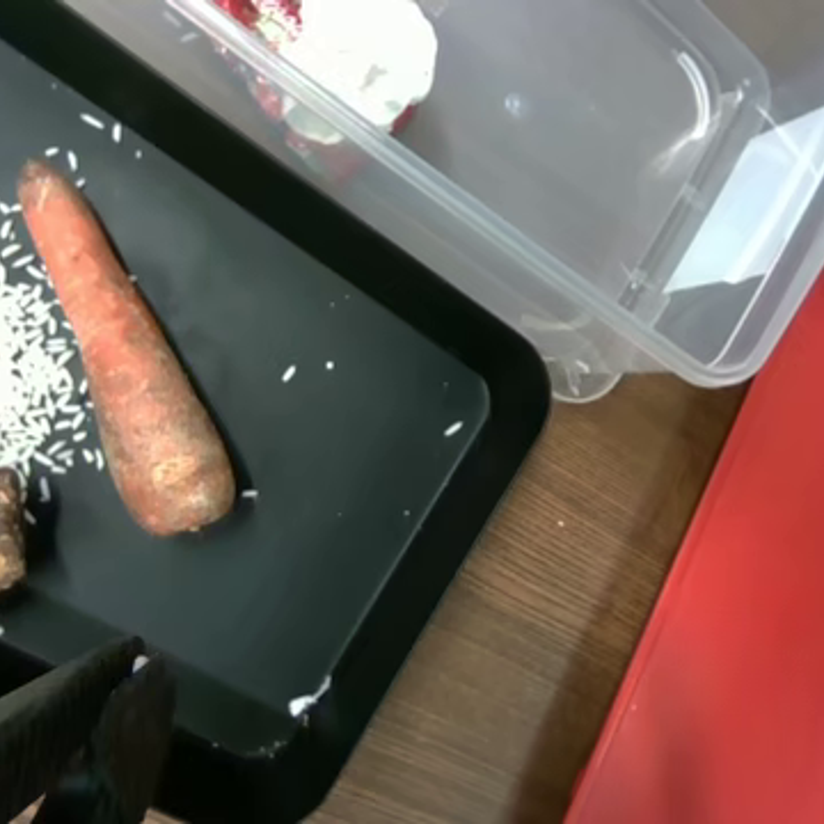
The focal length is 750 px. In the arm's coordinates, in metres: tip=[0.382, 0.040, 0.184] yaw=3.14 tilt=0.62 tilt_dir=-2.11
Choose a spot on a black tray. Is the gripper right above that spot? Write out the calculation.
Black tray: at (365, 484)
Spot straight below the gripper: (340, 534)
Offset right in the picture ≈ 0.009 m
Offset up in the picture ≈ 0.019 m
Picture right, in the arm's axes = (cos(yaw), sin(yaw)) = (cos(3.14), sin(3.14)) = (-1.000, 0.002)
Picture up, in the arm's axes = (-sin(yaw), cos(yaw)) = (-0.002, -1.000)
Move = offset right * picture right + offset up * picture up = 0.009 * (-1.000, 0.002) + 0.019 * (-0.002, -1.000) = (-0.009, -0.019) m
Goal = tip + move = (0.382, 0.040) + (-0.009, -0.019) = (0.373, 0.021) m
Distance to move = sqrt((-0.009)^2 + (-0.019)^2) = 0.021 m
Lined up (within 0.02 m)? 0.021 >= 0.02, so no
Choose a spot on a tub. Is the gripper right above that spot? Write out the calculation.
Tub: at (706, 209)
Spot straight below the gripper: (340, 534)
Offset right in the picture ≈ 0.147 m
Offset up in the picture ≈ 0.136 m
Picture right, in the arm's axes = (cos(yaw), sin(yaw)) = (cos(3.14), sin(3.14)) = (-1.000, 0.002)
Picture up, in the arm's axes = (-sin(yaw), cos(yaw)) = (-0.002, -1.000)
Move = offset right * picture right + offset up * picture up = 0.147 * (-1.000, 0.002) + 0.136 * (-0.002, -1.000) = (-0.147, -0.136) m
Goal = tip + move = (0.382, 0.040) + (-0.147, -0.136) = (0.235, -0.096) m
Distance to move = sqrt((-0.147)^2 + (-0.136)^2) = 0.200 m
Lined up (within 0.02 m)? 0.200 >= 0.02, so no
